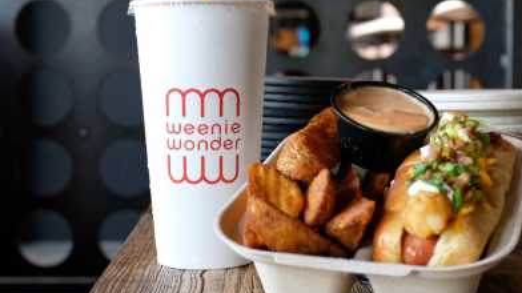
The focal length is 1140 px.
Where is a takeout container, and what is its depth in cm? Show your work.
Pixel: (385, 279)
Endpoints: (260, 279), (510, 252)
Apparent span = sqrt((510 - 260)**2 + (279 - 252)**2) = 251 px
Actual span ~ 13.8 cm
Depth = focal length * actual span / apparent span = 1140 * 13.8 / 251 = 62.7 cm
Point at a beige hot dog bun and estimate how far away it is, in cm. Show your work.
Pixel: (460, 225)
Endpoints: (373, 247), (509, 187)
Apparent span = sqrt((509 - 373)**2 + (247 - 187)**2) = 149 px
Actual span ~ 8.2 cm
Depth = focal length * actual span / apparent span = 1140 * 8.2 / 149 = 62.7 cm
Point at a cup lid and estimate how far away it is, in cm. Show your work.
Pixel: (205, 1)
Endpoints: (131, 1), (273, 4)
Apparent span = sqrt((273 - 131)**2 + (4 - 1)**2) = 142 px
Actual span ~ 9.3 cm
Depth = focal length * actual span / apparent span = 1140 * 9.3 / 142 = 74.7 cm
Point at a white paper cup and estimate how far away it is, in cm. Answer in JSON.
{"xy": [199, 115], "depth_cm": 73.1}
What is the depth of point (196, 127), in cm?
73.3
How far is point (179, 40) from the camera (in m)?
0.731
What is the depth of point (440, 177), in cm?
62.9
